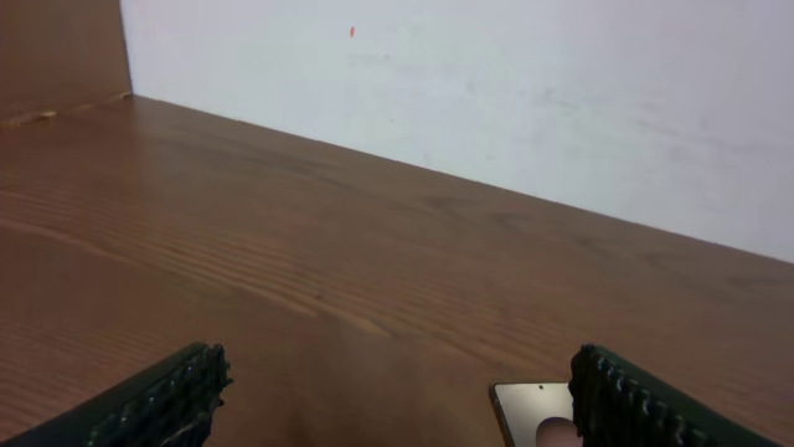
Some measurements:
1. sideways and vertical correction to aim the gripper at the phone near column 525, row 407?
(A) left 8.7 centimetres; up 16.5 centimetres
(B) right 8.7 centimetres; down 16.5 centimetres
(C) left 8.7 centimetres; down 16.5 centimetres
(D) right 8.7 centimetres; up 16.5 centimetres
(B) right 8.7 centimetres; down 16.5 centimetres
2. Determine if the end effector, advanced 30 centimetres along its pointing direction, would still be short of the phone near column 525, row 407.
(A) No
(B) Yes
(A) No
